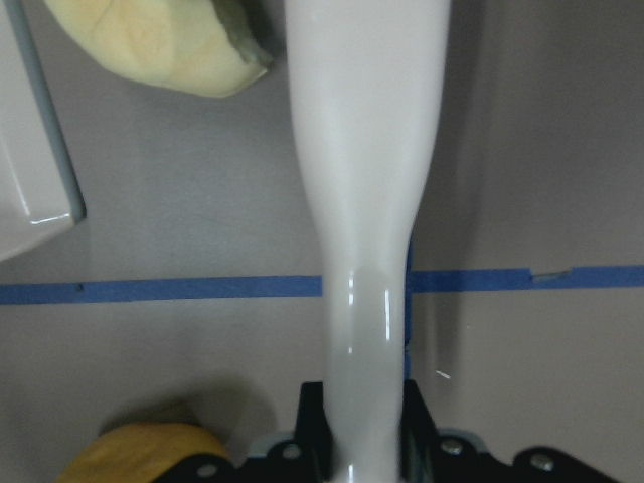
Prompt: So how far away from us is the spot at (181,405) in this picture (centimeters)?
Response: around 22 cm

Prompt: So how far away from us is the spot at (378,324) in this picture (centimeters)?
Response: around 13 cm

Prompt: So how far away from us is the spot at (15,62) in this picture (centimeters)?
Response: around 17 cm

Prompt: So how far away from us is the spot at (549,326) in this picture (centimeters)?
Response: around 20 cm

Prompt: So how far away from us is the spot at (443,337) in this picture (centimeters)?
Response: around 20 cm

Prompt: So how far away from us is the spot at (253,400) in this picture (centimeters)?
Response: around 22 cm

